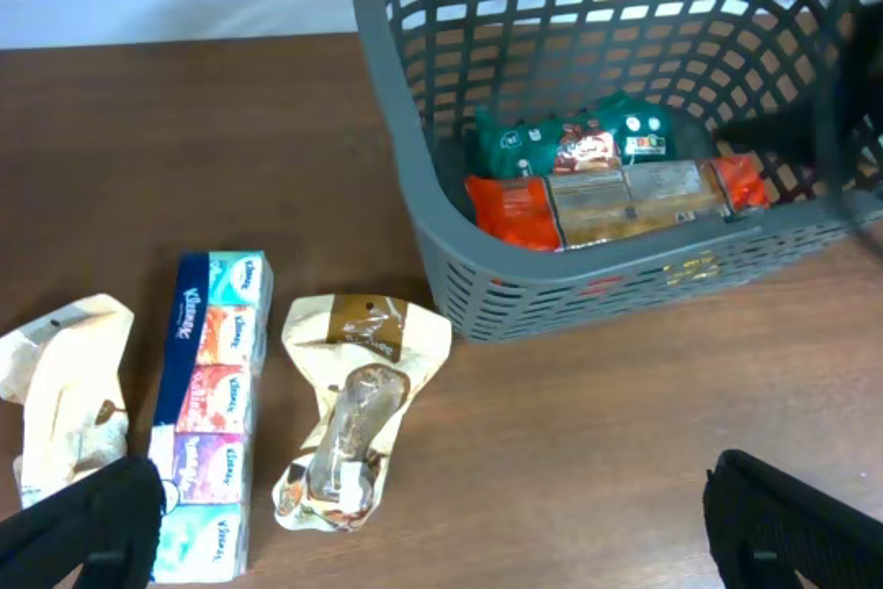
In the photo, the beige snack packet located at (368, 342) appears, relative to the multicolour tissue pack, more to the right.
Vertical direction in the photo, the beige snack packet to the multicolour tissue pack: down.
